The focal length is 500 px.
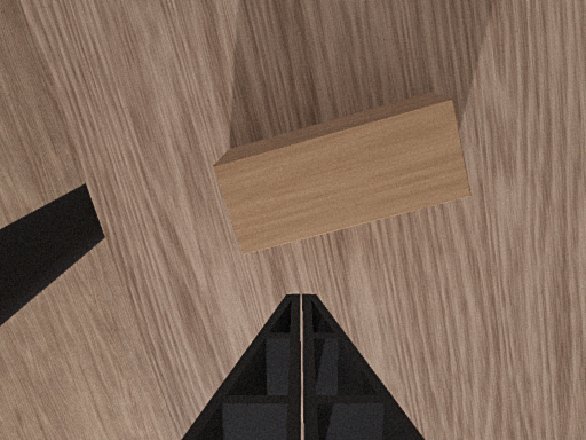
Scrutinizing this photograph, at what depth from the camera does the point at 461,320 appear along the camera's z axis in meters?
0.361

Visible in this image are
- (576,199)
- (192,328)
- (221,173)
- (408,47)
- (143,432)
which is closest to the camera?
(221,173)

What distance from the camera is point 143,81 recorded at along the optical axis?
320 mm

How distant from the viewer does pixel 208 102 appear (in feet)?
1.057

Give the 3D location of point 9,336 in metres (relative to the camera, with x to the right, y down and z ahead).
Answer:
(-0.643, 0.264, 1.146)

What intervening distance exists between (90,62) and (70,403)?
3.615 feet

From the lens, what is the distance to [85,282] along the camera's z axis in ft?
3.595

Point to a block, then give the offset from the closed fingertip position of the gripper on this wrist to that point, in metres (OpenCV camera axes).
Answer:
[345,172], offset (0.026, -0.057, 0.117)

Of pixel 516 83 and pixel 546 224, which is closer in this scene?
pixel 516 83

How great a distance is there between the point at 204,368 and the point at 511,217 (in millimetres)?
246

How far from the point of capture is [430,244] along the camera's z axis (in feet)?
1.130

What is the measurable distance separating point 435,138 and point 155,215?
192 mm

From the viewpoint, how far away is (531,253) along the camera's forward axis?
343 millimetres

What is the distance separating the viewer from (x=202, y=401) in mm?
392

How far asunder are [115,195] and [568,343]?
0.337 m

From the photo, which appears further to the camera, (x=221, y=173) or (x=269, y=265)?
(x=269, y=265)

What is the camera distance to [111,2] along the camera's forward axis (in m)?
0.307

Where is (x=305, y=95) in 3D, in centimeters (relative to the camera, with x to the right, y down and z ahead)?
(0.8, -7.8, 31.8)
